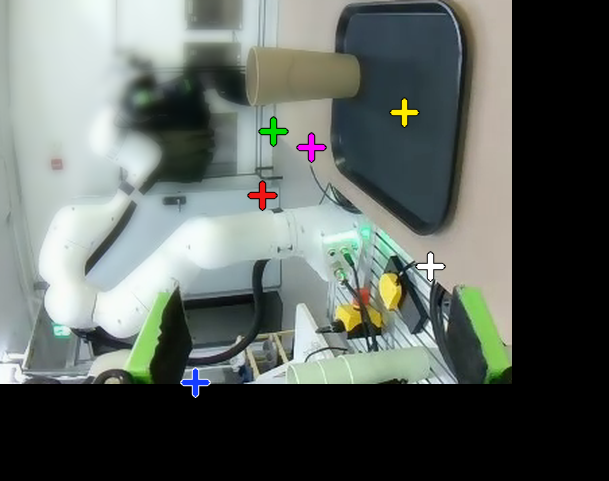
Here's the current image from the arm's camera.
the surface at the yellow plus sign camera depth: 57.1 cm
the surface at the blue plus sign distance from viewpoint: 356.2 cm
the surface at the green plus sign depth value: 459.5 cm
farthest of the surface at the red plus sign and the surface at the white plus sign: the surface at the red plus sign
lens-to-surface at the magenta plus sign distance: 94.2 cm
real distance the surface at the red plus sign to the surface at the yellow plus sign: 391.8 cm
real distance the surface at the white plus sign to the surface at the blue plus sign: 339.0 cm
